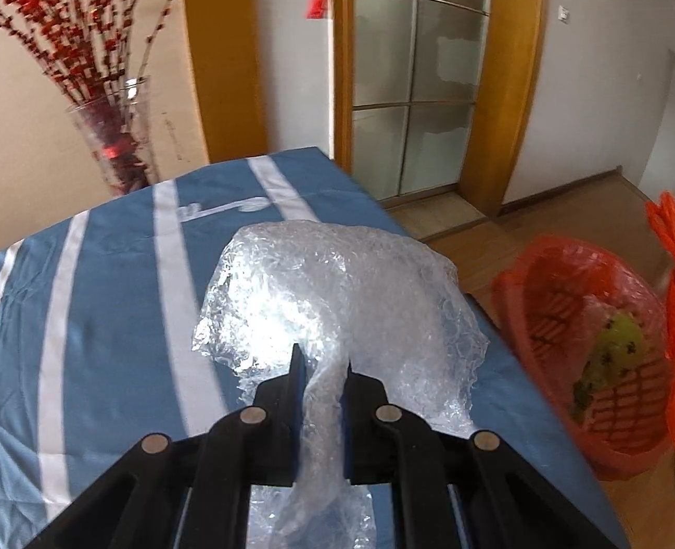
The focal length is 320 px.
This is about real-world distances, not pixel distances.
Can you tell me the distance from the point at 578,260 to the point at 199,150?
2.711 ft

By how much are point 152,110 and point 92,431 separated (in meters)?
0.71

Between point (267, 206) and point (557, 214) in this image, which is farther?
point (557, 214)

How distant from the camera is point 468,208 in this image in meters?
1.68

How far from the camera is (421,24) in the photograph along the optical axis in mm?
990

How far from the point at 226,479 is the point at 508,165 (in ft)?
5.53

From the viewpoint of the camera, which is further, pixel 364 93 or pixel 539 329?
pixel 364 93

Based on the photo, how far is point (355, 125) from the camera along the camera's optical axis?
1217mm

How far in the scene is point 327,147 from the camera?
89.8 cm

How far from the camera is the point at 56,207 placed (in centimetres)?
58.4

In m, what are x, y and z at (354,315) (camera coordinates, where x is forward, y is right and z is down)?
(0.111, 0.006, 0.014)

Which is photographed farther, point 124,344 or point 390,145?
point 390,145

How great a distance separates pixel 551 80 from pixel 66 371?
1.92 metres

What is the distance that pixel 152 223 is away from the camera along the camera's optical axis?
1.014ft

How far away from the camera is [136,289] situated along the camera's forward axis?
0.24 m

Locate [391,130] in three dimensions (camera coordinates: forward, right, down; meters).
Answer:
(1.312, 0.244, -0.636)

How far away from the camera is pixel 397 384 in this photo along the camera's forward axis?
0.12 m
